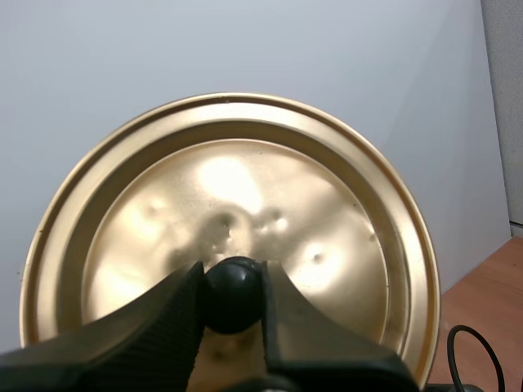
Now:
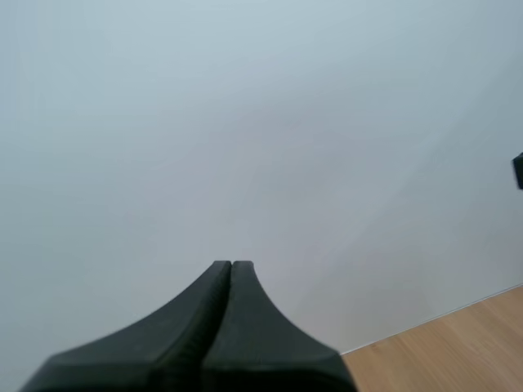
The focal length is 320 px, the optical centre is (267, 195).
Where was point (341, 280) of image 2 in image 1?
hidden
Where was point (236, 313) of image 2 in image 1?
on the gripper
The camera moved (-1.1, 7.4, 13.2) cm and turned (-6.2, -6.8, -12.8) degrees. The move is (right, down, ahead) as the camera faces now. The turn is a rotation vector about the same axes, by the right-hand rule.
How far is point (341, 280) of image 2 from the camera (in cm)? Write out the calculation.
In image 1: hidden, so can't triangulate
Depth by eye ≈ 48.2 cm
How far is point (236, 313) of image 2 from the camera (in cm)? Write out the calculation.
In image 1: it moves with the camera, so can't triangulate
Depth by eye ≈ 7.8 cm
